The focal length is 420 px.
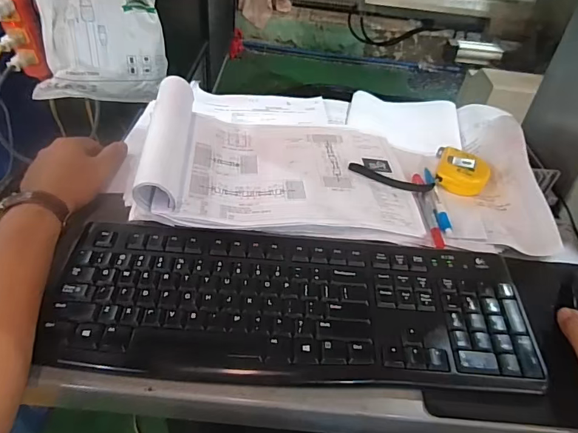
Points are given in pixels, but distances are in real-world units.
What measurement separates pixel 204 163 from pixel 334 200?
0.158 metres

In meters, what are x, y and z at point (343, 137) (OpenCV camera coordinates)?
(0.075, -0.108, 0.568)

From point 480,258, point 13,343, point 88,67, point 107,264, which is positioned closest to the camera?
point 13,343

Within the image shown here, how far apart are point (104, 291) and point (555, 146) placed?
0.591 metres

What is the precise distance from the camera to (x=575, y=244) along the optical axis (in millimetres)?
492

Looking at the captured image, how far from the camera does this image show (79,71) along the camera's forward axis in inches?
26.43

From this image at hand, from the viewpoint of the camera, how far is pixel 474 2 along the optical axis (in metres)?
2.048

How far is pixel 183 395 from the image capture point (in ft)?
1.118

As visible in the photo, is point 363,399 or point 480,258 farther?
point 480,258

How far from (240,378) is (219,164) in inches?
9.87

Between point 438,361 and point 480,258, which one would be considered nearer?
point 438,361

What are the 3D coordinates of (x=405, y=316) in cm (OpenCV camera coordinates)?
(10.7, 9.2, 38.2)

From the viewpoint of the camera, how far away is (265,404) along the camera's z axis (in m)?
0.342

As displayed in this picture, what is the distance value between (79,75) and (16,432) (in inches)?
43.46

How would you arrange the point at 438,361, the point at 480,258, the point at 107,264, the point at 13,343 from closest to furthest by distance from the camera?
the point at 13,343 → the point at 438,361 → the point at 107,264 → the point at 480,258

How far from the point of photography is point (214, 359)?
349 millimetres

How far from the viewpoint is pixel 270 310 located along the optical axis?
0.377 metres

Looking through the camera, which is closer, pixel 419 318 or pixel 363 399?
pixel 363 399

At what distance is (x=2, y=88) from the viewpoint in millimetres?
753

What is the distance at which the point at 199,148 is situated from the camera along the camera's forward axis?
1.663 ft

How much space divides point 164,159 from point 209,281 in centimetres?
13.5

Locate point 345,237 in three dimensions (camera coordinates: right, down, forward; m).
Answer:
(0.059, 0.022, 0.438)

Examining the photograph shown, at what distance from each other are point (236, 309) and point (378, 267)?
0.486ft
